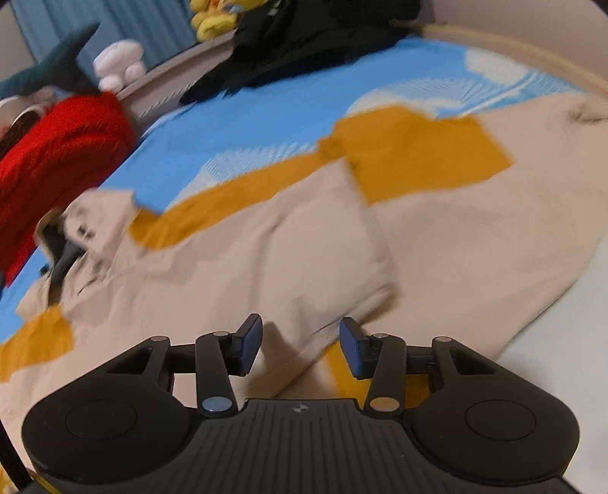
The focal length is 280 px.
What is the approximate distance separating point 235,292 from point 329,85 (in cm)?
46.1

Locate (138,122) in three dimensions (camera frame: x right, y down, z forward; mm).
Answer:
(-616, -499, 861)

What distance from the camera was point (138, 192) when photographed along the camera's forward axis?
43.0 cm

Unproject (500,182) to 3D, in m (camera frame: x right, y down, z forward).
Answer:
(0.176, -0.065, 0.203)

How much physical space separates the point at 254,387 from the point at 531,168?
312 millimetres

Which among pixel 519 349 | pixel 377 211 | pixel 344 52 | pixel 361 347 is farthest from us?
pixel 344 52

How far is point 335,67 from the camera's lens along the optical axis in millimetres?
535

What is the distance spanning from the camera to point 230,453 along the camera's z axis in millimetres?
42

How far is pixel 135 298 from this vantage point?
0.23 meters

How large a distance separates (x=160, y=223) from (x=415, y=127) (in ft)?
0.95

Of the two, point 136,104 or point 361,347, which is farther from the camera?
point 136,104

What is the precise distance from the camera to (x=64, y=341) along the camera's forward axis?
23.0 centimetres

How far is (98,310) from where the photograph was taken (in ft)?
0.78

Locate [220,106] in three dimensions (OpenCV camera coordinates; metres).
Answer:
(-0.191, -0.345, 0.580)

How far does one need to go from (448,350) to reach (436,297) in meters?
0.09

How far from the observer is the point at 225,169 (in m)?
0.36

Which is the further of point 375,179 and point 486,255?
point 375,179

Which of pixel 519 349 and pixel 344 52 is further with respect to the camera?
pixel 344 52

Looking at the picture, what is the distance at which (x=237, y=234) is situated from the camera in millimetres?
199

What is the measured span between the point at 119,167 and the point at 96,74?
2.228ft

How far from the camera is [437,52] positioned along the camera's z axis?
46.8 cm

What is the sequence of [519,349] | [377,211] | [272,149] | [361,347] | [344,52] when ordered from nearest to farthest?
1. [361,347]
2. [519,349]
3. [377,211]
4. [272,149]
5. [344,52]

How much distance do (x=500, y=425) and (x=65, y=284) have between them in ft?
1.49
